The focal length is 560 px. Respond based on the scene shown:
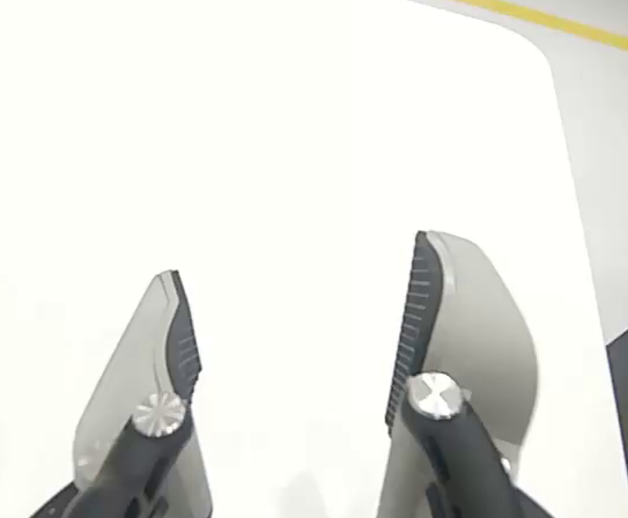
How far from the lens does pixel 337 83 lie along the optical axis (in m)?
0.39

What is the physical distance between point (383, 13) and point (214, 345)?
0.34 m

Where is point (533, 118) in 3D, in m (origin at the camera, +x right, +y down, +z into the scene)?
(0.161, -0.103, 0.411)

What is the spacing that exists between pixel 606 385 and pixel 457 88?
0.777 feet

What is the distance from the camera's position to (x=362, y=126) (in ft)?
1.20

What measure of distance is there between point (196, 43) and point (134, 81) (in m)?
0.06

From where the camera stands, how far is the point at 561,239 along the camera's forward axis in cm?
33.8

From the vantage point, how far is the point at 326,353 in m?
0.26

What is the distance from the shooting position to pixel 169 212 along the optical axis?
0.29m

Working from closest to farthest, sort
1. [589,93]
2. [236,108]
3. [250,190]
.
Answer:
1. [250,190]
2. [236,108]
3. [589,93]

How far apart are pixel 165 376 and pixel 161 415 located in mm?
12

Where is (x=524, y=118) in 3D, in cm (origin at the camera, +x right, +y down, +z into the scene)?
(15.4, -10.2, 40.9)

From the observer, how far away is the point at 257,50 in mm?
398

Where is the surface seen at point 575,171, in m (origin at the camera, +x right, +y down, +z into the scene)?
(0.709, -0.238, 1.529)

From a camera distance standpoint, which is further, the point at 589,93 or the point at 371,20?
the point at 589,93

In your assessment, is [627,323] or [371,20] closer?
[371,20]

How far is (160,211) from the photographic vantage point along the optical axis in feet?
0.96

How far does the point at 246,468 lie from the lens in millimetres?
219

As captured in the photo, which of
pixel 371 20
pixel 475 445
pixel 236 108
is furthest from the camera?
pixel 371 20

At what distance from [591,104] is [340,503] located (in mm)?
1835

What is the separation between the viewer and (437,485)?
0.08m

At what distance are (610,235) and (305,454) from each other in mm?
1400
